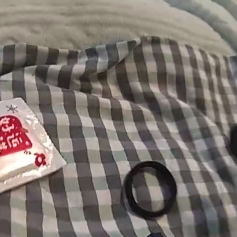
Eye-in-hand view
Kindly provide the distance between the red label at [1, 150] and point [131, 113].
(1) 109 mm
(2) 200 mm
1
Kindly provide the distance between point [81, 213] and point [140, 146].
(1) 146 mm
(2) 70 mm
2
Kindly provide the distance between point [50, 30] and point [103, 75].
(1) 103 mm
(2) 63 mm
2
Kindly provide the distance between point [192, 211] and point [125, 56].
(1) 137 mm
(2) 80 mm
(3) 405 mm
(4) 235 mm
1
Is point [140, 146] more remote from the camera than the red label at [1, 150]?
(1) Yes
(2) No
1
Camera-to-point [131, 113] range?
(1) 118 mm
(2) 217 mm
2
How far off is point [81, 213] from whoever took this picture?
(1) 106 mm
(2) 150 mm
2
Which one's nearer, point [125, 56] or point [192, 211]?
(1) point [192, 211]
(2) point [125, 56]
1
